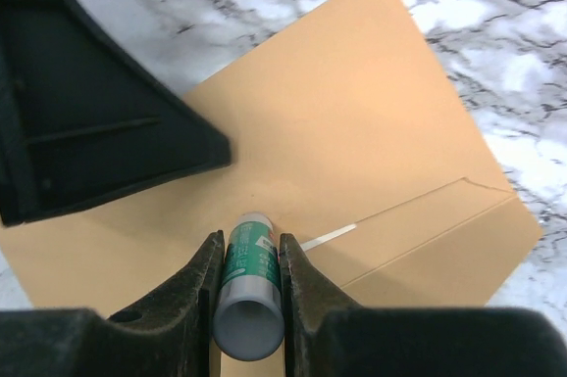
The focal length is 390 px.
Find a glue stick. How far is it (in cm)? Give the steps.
Location: (248, 327)
Endpoints: (221, 286), (280, 286)
Apparent size = 280 - 221 = 59 px
True size ≈ 1.7 cm
Depth = focal length × true size / apparent size = 390 × 1.7 / 59 = 11.2 cm
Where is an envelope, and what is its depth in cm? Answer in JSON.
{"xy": [349, 126], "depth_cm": 16.5}
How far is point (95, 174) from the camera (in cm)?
12.8
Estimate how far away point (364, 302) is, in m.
0.168
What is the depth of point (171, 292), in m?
0.089
